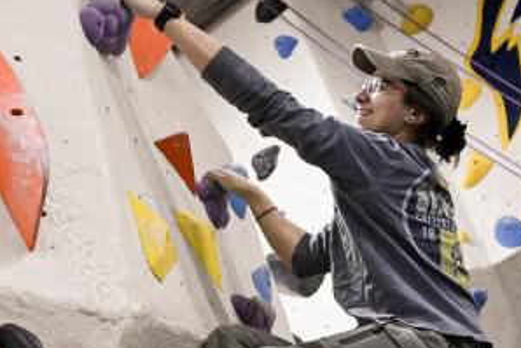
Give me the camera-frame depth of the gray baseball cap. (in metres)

The image puts the gray baseball cap at a depth of 1.94 metres.

